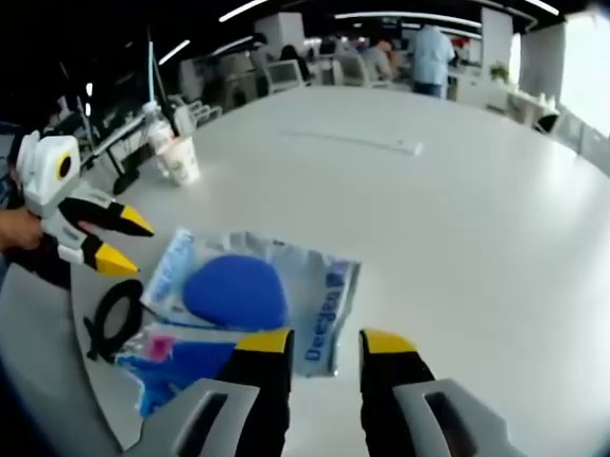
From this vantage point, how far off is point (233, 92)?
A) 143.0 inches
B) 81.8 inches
A
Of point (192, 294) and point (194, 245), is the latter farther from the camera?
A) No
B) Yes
B
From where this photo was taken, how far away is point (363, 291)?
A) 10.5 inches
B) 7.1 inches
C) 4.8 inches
B
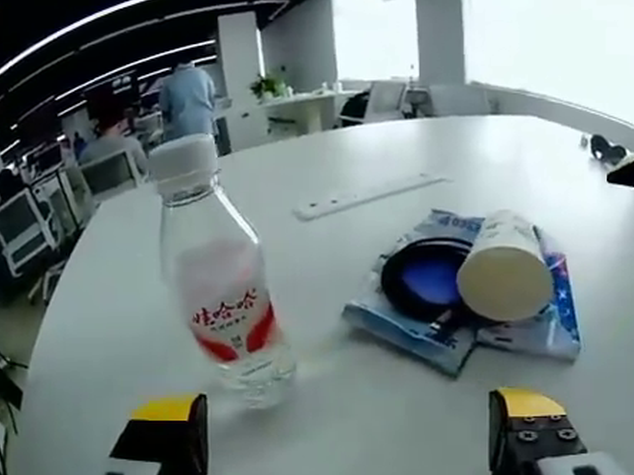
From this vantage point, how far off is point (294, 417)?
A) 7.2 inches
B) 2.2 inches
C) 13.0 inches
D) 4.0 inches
A
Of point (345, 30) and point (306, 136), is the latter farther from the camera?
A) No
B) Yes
A
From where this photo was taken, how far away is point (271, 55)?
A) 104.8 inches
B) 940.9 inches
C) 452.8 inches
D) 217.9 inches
D
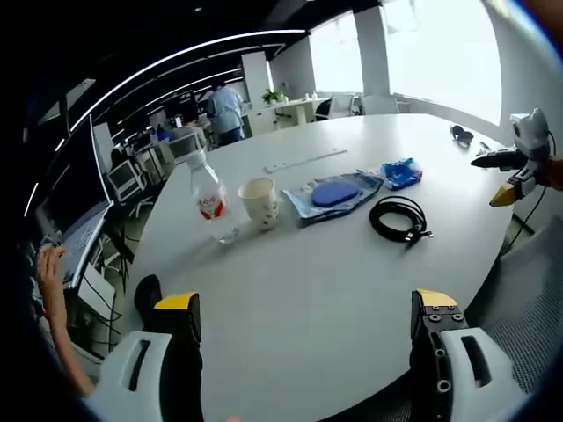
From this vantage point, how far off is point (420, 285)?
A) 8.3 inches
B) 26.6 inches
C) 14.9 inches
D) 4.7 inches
A
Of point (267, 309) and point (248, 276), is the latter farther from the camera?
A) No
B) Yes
B
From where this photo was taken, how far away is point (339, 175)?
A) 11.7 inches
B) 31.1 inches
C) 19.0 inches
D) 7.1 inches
C
